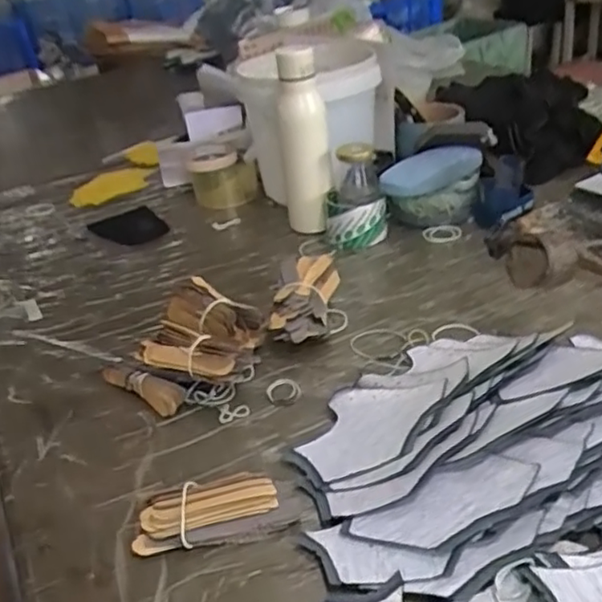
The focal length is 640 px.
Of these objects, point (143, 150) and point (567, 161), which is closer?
point (567, 161)

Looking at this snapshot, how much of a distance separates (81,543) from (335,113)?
25.17 inches

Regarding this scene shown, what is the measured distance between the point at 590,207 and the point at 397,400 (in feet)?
1.412

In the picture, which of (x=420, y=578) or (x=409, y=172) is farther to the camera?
(x=409, y=172)

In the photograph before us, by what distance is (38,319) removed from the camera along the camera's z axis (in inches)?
29.87

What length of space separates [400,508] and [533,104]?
754 millimetres

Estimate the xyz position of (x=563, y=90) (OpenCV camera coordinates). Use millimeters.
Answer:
(385, -308, 936)

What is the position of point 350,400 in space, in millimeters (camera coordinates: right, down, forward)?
(44, 88, 566)

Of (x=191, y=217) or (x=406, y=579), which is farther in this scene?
(x=191, y=217)

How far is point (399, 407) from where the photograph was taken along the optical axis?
541 millimetres

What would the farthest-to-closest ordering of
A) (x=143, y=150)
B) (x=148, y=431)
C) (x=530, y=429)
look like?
(x=143, y=150)
(x=148, y=431)
(x=530, y=429)

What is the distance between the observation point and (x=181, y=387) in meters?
0.606

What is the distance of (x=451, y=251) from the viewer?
31.95 inches

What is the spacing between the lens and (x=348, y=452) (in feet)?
1.679

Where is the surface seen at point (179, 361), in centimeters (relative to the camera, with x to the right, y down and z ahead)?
(-11.5, 5.8, 60.7)

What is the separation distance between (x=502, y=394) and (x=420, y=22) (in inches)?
84.44

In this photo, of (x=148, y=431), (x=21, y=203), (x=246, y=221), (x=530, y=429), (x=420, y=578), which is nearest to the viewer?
(x=420, y=578)

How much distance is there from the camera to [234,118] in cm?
117.8

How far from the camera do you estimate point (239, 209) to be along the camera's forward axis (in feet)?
3.327

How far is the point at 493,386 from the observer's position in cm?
52.4

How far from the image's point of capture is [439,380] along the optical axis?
551mm

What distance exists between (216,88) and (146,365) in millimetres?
687

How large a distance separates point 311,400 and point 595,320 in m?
0.298
